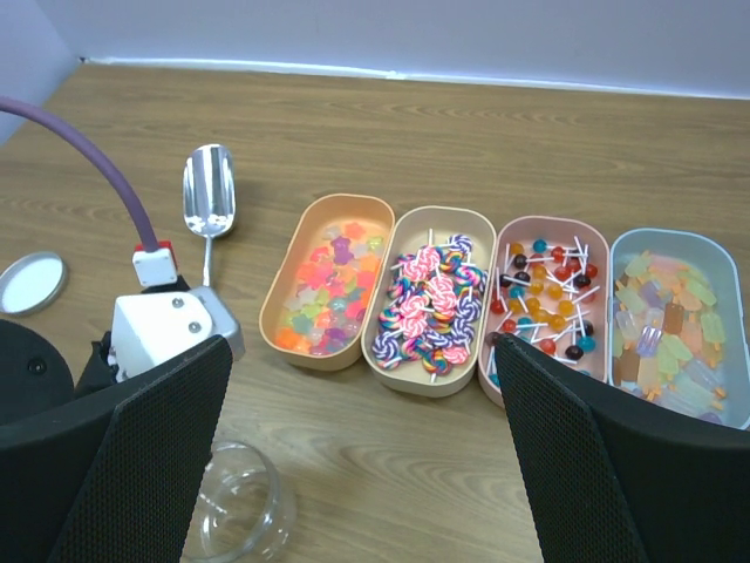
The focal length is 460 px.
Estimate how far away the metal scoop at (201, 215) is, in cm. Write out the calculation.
True size ≈ 5.8 cm
Opposite edges: (183, 215), (234, 215)
Apparent size = 234 − 183 = 51 px
Depth = focal length × true size ÷ apparent size = 460 × 5.8 ÷ 51 = 52.3 cm
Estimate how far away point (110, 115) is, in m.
0.723
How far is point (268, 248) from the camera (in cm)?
53.2
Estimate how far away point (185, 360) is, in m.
0.119
